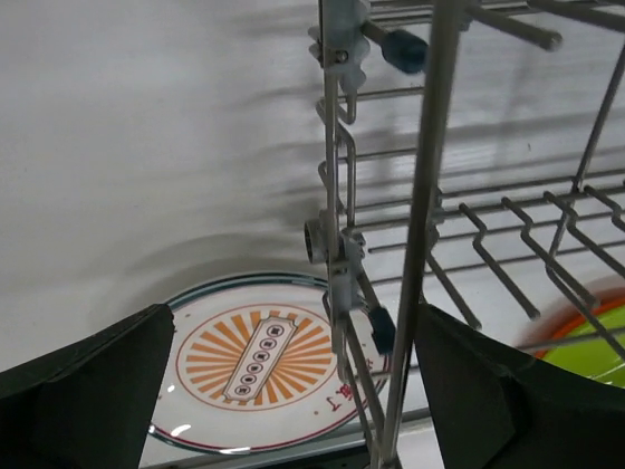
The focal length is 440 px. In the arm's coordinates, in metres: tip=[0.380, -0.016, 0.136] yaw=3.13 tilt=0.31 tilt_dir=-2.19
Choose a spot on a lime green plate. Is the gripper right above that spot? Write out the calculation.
Lime green plate: at (592, 360)
Where the gripper would land: (258, 171)
Offset right in the image ≈ 0.302 m
Offset up in the image ≈ -0.219 m
Image right, in the arm's axes = (cos(yaw), sin(yaw)) = (cos(3.13), sin(3.13)) = (-1.000, 0.012)
Image up, in the arm's axes = (-sin(yaw), cos(yaw)) = (-0.012, -1.000)
Move = offset right * image right + offset up * image up = 0.302 * (-1.000, 0.012) + (-0.219) * (-0.012, -1.000) = (-0.299, 0.223) m
Target = tip + move = (0.380, -0.016) + (-0.299, 0.223) = (0.081, 0.207) m
Distance to move = sqrt((-0.299)^2 + 0.223^2) = 0.373 m
Lined up (within 0.02 m)? 0.373 >= 0.02, so no
